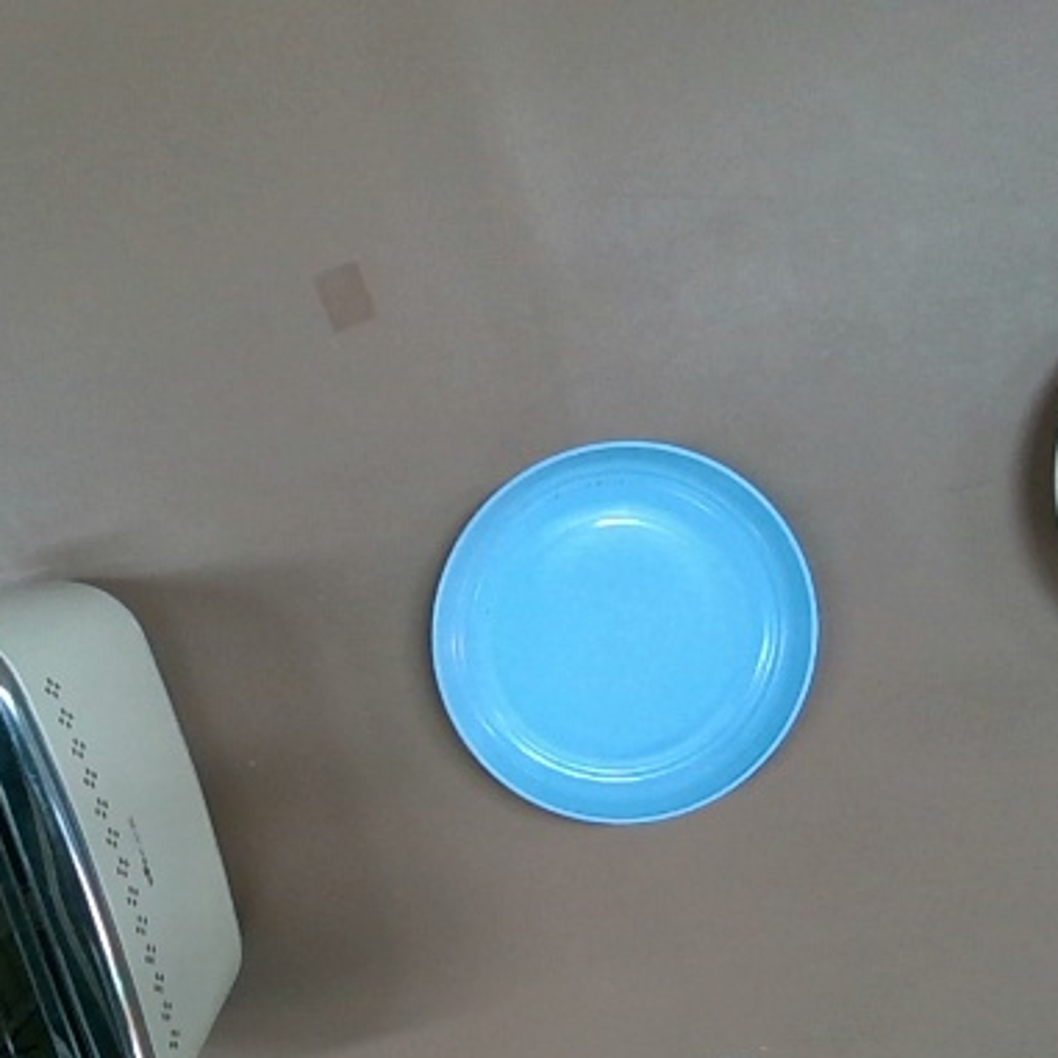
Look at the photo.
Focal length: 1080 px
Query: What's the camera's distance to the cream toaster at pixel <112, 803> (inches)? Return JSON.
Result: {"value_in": 17.8}
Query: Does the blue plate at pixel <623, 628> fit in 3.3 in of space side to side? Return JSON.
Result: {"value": false}
